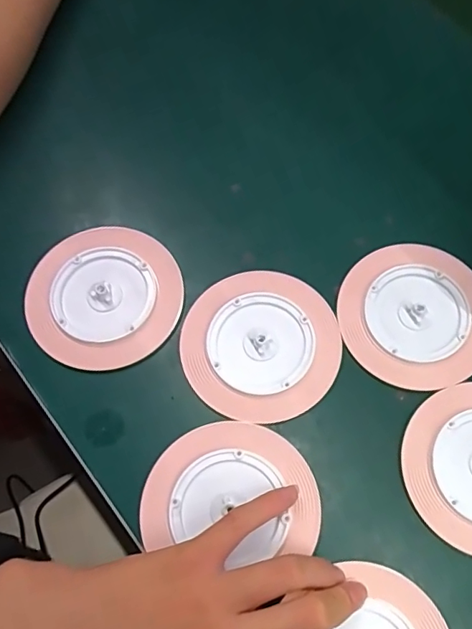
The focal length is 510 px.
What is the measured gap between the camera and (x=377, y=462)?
0.993 feet

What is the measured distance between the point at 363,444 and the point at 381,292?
0.10 metres

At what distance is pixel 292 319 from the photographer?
33.6cm

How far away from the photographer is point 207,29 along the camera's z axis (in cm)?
50.5

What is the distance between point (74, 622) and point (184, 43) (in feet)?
1.58

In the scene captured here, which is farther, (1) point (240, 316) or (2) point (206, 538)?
(1) point (240, 316)

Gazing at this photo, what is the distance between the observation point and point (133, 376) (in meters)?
0.33

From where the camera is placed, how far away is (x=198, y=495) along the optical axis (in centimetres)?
29.6

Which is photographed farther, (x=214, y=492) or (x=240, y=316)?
(x=240, y=316)

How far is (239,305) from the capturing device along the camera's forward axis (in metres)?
0.34

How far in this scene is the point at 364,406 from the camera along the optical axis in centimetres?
31.5

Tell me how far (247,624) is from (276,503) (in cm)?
6.4

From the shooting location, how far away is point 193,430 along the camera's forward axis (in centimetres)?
31.2

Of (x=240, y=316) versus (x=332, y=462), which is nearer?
(x=332, y=462)

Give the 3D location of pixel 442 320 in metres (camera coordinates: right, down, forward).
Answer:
(0.136, 0.005, 0.333)

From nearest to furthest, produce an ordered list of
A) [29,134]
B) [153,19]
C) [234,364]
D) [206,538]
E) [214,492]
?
1. [206,538]
2. [214,492]
3. [234,364]
4. [29,134]
5. [153,19]

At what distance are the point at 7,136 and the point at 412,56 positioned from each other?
0.40 m

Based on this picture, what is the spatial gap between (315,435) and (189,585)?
116mm

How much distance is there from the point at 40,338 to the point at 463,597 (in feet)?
0.97

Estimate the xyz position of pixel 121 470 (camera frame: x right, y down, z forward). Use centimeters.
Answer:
(-6.8, 9.4, 30.6)

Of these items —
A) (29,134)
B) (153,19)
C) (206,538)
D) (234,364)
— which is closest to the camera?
(206,538)

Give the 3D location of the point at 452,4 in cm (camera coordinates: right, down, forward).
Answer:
(37.1, -52.5, 89.8)

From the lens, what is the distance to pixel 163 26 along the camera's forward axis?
0.50m
